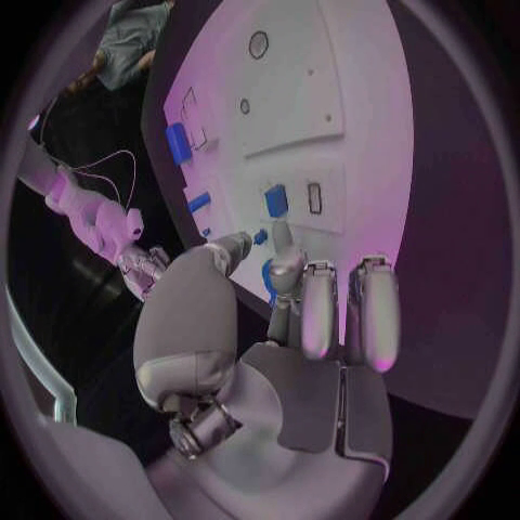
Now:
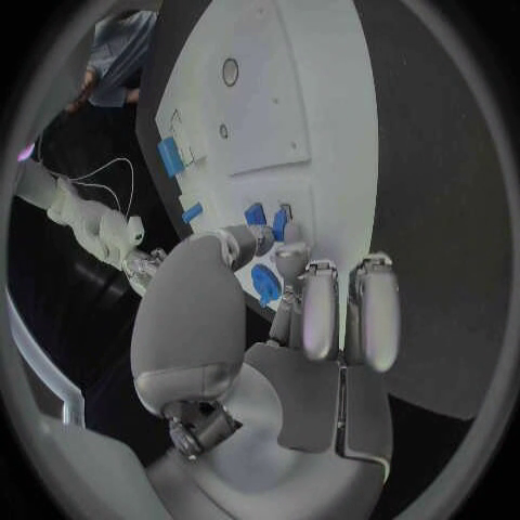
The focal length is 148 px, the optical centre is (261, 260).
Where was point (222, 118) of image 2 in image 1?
[245, 93]
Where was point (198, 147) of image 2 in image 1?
[212, 129]
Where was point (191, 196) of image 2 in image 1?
[197, 185]
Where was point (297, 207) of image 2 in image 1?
[326, 188]
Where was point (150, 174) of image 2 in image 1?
[153, 168]
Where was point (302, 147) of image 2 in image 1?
[338, 120]
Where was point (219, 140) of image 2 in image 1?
[238, 117]
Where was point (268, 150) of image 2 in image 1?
[297, 123]
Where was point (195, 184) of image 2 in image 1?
[203, 172]
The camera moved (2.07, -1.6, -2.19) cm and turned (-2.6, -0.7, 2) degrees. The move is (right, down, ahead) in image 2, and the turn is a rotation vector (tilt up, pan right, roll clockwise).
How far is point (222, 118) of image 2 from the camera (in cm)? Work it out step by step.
Match in image 1: (245, 93)
Lens distortion: too large to triangulate
Depth by eye ≈ 12.1 cm
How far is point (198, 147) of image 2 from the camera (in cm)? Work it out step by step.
Match in image 1: (212, 129)
Lens distortion: too large to triangulate
Depth by eye ≈ 17.0 cm
